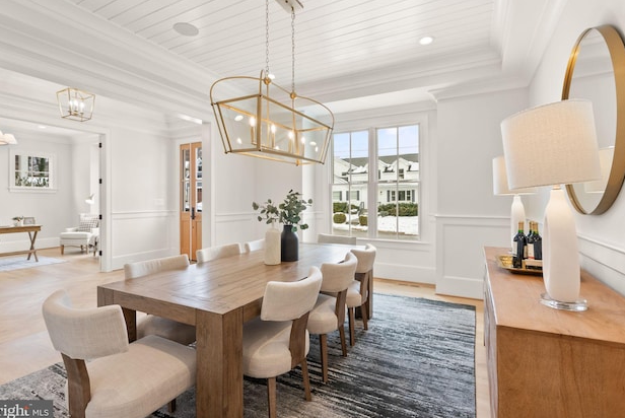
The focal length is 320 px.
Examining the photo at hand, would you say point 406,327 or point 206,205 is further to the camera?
point 206,205

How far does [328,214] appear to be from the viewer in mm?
5593

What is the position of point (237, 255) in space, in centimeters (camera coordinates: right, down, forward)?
(-72, 44, 302)

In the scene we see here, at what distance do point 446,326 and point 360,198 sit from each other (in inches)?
104

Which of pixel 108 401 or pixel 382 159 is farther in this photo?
pixel 382 159

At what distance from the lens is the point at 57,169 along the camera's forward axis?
26.1ft

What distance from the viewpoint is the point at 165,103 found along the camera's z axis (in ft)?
13.2

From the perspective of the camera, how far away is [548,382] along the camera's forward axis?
95cm

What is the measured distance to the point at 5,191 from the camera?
7.07 metres

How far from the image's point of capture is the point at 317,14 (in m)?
2.82

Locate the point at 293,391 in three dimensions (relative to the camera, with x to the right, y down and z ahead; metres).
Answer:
(-0.12, 1.17, 2.04)

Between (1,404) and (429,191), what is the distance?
4.91 meters

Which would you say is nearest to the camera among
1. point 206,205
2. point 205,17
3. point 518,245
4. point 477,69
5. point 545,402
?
point 545,402

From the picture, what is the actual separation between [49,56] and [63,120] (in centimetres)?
288

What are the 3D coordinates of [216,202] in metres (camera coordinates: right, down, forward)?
(-1.55, -0.11, 5.04)

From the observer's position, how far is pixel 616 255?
142 cm

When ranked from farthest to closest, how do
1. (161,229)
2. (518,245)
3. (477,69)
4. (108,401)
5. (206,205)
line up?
(161,229), (206,205), (477,69), (518,245), (108,401)

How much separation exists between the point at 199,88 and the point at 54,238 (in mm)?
6678

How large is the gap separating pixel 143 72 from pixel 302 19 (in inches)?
75.6

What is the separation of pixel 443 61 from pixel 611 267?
3.06 m

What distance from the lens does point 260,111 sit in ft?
6.69

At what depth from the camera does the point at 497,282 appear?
159 centimetres

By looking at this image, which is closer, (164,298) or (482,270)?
(164,298)
